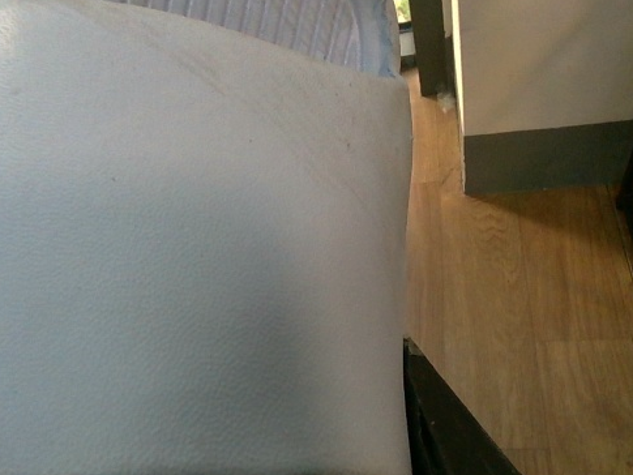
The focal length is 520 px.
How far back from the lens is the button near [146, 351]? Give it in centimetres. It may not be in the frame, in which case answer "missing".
missing
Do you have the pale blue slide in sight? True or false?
True.
